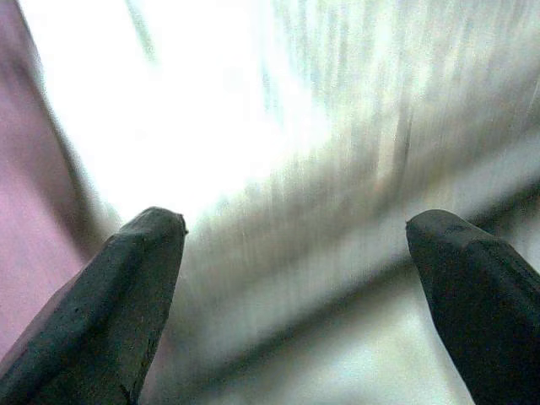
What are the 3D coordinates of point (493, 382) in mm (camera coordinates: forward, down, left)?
(67, 36, -43)

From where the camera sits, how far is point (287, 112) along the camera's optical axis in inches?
9.02

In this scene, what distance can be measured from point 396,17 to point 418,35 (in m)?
0.020

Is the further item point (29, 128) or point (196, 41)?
point (196, 41)

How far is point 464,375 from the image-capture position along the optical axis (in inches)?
3.04

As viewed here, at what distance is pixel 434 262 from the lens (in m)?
0.086

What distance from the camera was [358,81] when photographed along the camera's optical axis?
0.233m

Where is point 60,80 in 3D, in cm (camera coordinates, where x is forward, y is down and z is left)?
(22.8, -7.9, 14.1)

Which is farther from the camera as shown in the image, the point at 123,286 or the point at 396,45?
the point at 396,45

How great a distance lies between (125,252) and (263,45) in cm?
19.4

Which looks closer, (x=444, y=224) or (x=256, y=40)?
(x=444, y=224)

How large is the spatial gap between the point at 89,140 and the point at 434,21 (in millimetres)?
232

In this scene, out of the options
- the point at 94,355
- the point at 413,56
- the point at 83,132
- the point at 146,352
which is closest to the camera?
the point at 94,355

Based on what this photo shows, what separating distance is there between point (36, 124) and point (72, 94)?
29 mm

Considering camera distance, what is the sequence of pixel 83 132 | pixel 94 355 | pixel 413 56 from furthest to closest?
1. pixel 413 56
2. pixel 83 132
3. pixel 94 355

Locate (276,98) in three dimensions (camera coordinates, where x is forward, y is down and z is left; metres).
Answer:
(0.223, -0.066, -0.003)

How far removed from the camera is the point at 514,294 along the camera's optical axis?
61 mm

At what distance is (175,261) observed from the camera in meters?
0.098

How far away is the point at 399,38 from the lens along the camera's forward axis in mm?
227

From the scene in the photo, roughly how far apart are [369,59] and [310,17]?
1.96 inches

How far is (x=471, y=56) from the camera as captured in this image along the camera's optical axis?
9.39 inches

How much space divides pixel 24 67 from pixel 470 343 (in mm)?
293

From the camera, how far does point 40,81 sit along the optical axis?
0.748ft
